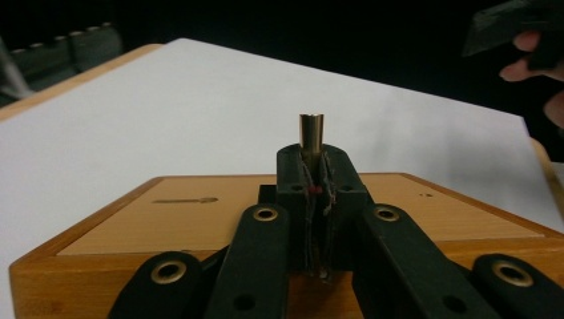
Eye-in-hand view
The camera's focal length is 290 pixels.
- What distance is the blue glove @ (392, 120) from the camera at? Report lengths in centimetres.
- No blue glove in view
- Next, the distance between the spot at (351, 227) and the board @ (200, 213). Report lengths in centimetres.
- 6.1 cm
